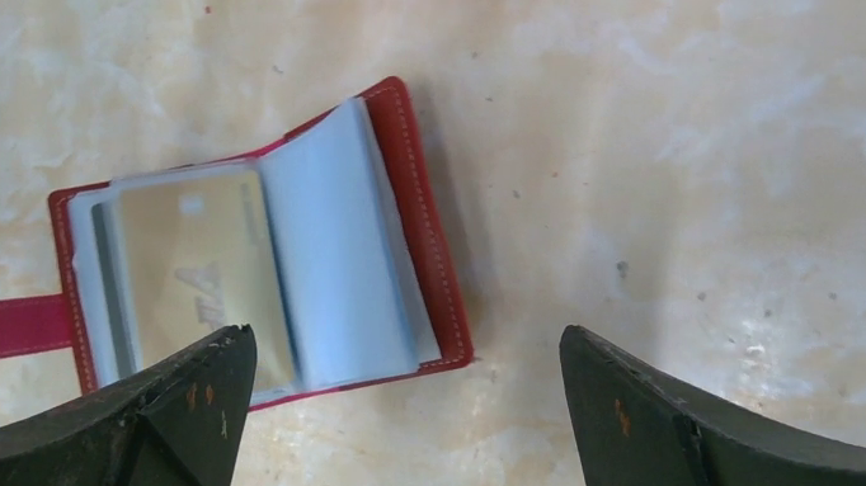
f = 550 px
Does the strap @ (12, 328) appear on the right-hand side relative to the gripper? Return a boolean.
false
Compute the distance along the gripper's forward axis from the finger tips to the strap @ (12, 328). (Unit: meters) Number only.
0.027
